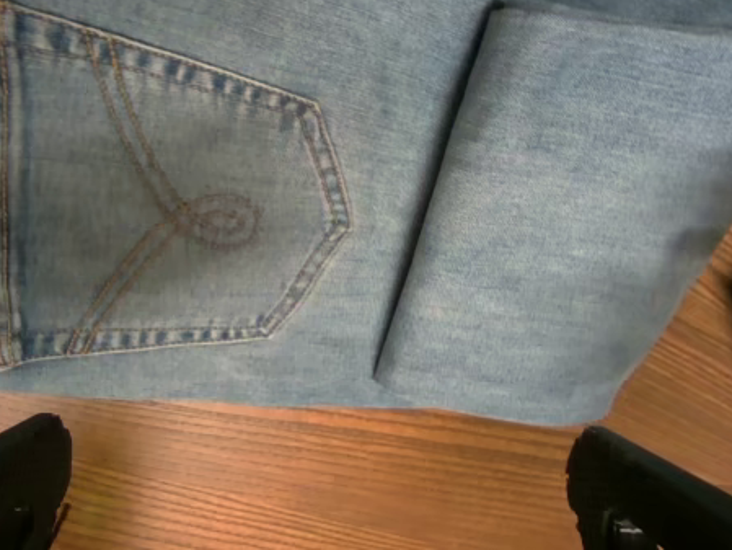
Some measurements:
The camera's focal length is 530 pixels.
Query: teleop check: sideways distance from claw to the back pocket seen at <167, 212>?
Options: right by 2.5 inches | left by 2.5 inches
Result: left by 2.5 inches
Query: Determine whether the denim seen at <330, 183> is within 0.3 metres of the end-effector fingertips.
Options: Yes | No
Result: Yes
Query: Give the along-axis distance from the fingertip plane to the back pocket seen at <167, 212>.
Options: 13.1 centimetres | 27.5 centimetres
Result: 13.1 centimetres
